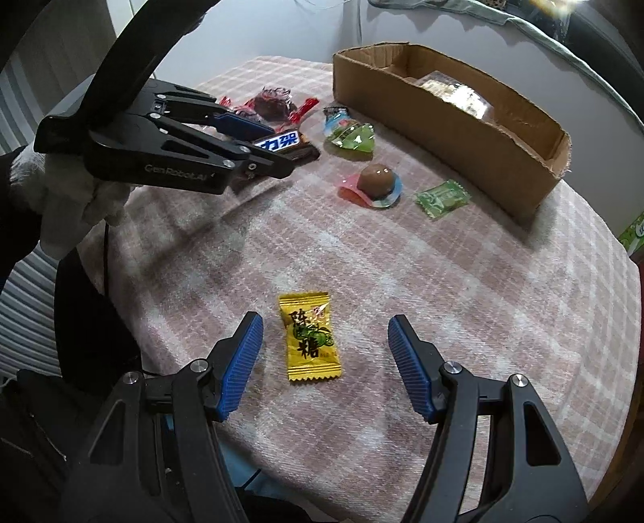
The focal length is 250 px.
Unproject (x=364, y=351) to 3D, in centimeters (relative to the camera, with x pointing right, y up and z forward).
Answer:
(2.3, -5.3, 12.8)

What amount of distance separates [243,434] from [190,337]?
0.07 meters

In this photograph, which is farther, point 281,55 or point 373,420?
point 281,55

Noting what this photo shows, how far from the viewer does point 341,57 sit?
7.70 inches

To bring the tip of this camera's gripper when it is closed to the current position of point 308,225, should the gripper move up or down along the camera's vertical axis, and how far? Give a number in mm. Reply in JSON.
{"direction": "up", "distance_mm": 56}

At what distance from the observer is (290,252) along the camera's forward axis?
160 mm

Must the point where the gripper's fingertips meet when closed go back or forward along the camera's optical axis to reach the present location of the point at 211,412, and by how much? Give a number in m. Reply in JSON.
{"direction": "back", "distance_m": 0.070}

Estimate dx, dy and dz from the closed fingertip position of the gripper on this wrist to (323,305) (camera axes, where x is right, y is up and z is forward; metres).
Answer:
(-0.001, 0.008, 0.006)

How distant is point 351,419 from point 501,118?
367 mm

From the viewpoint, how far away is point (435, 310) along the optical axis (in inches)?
5.40

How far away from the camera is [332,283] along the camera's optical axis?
0.487 feet

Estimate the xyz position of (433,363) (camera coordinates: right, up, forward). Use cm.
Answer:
(4.0, -4.0, 7.8)

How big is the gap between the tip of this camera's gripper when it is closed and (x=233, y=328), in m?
0.06

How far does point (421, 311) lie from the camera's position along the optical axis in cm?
13.8

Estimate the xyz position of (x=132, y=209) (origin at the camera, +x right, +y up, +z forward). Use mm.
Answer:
(-184, 43, 185)

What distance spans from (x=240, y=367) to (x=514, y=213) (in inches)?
8.98

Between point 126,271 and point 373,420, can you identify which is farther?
point 126,271

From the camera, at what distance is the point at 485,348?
4.82 inches

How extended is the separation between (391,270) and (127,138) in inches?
6.50

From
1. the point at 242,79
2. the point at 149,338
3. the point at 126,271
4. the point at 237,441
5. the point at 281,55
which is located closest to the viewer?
the point at 237,441

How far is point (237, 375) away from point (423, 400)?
2.61 inches

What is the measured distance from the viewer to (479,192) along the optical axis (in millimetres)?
185

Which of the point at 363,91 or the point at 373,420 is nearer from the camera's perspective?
the point at 373,420

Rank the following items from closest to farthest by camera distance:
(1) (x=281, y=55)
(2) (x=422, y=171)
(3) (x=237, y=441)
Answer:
(3) (x=237, y=441) < (2) (x=422, y=171) < (1) (x=281, y=55)

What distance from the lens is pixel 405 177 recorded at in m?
0.19

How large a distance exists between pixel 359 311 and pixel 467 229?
0.351 feet

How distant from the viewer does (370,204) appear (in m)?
0.18
